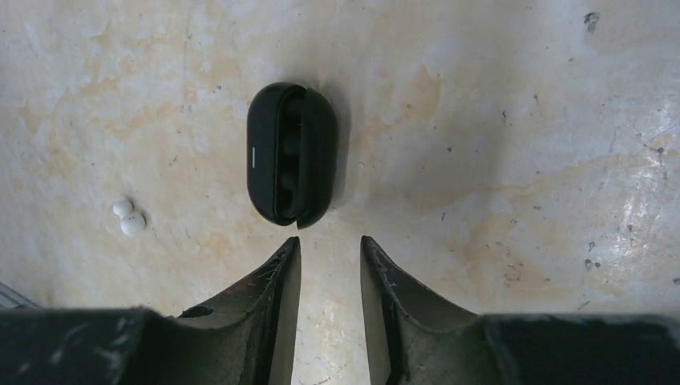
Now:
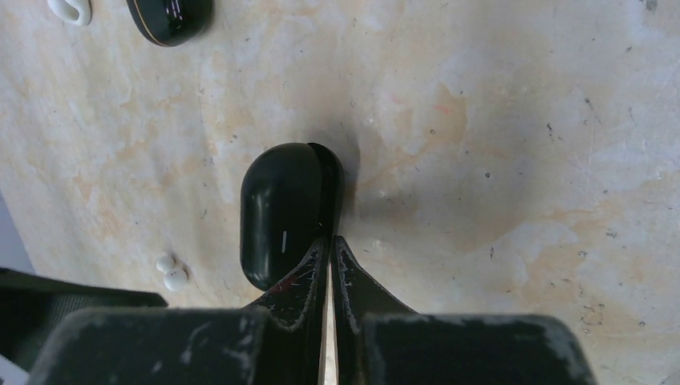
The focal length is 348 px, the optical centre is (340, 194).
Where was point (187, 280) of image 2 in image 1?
[144, 226]
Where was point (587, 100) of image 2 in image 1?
[535, 96]
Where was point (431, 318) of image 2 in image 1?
on the gripper
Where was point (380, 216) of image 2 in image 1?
[351, 177]
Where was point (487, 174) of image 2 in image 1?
[449, 148]
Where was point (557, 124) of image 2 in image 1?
[510, 113]
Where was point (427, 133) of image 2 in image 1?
[404, 107]
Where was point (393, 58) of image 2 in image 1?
[384, 35]
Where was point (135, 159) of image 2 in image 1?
[101, 96]
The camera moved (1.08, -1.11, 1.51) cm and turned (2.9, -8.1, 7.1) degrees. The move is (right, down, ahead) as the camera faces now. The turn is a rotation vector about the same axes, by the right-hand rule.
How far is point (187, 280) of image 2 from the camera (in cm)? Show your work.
Same point in image 1: (144, 226)
Lens distortion: small
Corrected for the turn = (144, 226) rotated by (-2.9, 8.1, -7.1) degrees = (209, 261)
Parallax in x = 209 - 187 = 22 px
Pixels from centre = 209 - 340 = -131 px
Depth = (focal length * move right - pixels from centre * move ahead) / parallax = (348 * 1.08 - (-131) * 1.51) / 22 = (375.84 - (-197.81)) / 22 = 573.65 / 22 = 26.1 cm
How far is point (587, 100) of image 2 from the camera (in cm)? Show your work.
Same point in image 1: (535, 96)
Lens distortion: small
Corrected for the turn = (535, 96) rotated by (-2.9, 8.1, -7.1) degrees = (588, 78)
Parallax in y = 78 - 100 = -22 px
Pixels from centre = 78 - 194 = -116 px
Depth = (focal length * move down - pixels from centre * move ahead) / parallax = (348 * (-1.11) - (-116) * 1.51) / (-22) = (-386.28 - (-175.16)) / (-22) = -211.12 / (-22) = 9.6 cm
